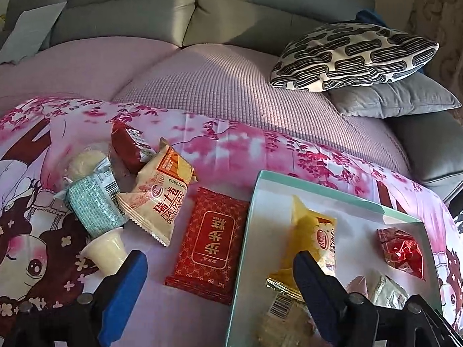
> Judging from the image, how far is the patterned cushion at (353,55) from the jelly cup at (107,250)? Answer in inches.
21.2 inches.
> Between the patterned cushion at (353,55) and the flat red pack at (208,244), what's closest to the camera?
The flat red pack.
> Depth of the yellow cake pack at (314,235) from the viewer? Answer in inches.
7.0 inches.
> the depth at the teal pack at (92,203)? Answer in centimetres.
18.2 centimetres.
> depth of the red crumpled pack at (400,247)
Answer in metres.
0.193 metres.
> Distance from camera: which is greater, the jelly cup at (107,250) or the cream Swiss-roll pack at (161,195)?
The cream Swiss-roll pack.
